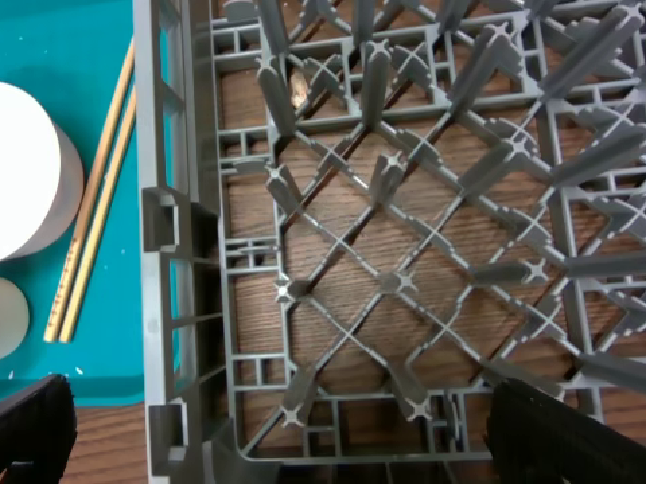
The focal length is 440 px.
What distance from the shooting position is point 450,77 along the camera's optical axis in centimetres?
27.6

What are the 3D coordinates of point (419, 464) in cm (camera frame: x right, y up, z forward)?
(5.4, -12.7, 25.6)

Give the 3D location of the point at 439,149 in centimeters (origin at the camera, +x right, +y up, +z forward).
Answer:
(7.3, 5.8, 28.4)

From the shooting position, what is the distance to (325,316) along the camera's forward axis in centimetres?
27.6

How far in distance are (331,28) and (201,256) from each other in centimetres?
17.3

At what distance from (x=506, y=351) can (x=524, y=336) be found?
15 millimetres

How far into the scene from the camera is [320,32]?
0.954ft

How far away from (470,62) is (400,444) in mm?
216

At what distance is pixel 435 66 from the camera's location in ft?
0.901

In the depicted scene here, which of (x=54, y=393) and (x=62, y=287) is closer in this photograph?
(x=54, y=393)

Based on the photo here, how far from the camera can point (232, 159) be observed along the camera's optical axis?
27.2cm

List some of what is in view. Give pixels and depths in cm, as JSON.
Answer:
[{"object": "rack", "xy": [419, 202], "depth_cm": 28.1}]

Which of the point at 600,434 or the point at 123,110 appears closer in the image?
the point at 600,434

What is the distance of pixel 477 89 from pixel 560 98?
2.55 inches

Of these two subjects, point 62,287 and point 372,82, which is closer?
point 372,82

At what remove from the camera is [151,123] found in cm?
19.1

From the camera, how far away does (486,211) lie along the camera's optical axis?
27.3 cm

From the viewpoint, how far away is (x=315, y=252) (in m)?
0.281
